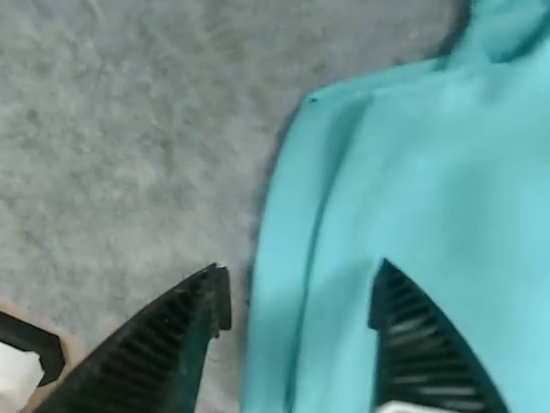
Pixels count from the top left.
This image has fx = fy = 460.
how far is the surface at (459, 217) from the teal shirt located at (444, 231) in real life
Approximately 5 millimeters

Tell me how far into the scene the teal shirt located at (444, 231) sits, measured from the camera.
Approximately 131 millimeters

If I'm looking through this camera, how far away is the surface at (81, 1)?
Approximately 103 millimeters

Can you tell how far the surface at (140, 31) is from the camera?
Approximately 106 millimeters

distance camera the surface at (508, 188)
Approximately 125 millimeters

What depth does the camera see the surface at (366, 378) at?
Approximately 151 millimeters

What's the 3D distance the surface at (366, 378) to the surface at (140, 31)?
Approximately 121 millimeters

